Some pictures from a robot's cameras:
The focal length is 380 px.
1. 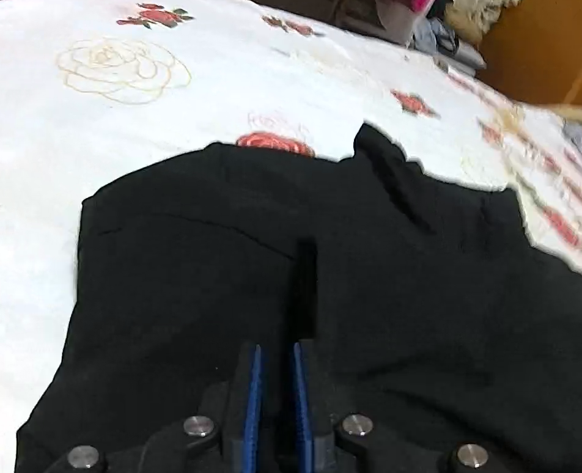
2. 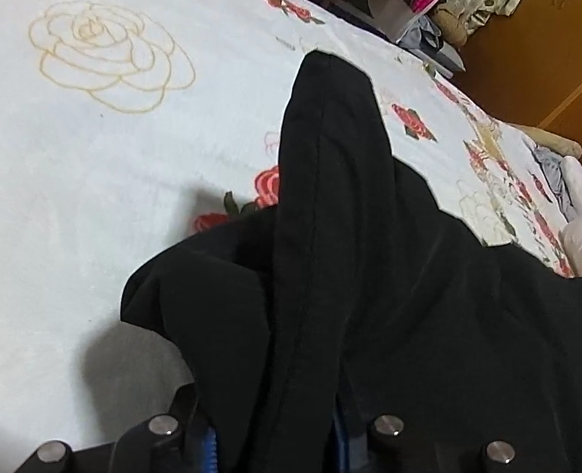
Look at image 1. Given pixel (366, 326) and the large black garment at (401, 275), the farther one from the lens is the large black garment at (401, 275).
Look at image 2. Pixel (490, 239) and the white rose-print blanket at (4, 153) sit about 61.2 cm from each other.
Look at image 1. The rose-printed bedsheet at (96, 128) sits 31.9 cm from the camera.
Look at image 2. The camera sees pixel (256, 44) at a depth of 47.9 cm.
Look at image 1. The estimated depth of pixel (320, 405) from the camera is 9.0 cm.
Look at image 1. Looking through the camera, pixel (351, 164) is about 32.0 cm away.
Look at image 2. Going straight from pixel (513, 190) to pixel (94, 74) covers 88.6 cm.
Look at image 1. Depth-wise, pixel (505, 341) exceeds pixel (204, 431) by 16.2 cm.
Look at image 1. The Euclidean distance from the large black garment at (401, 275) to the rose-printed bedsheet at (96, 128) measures 30.3 cm.
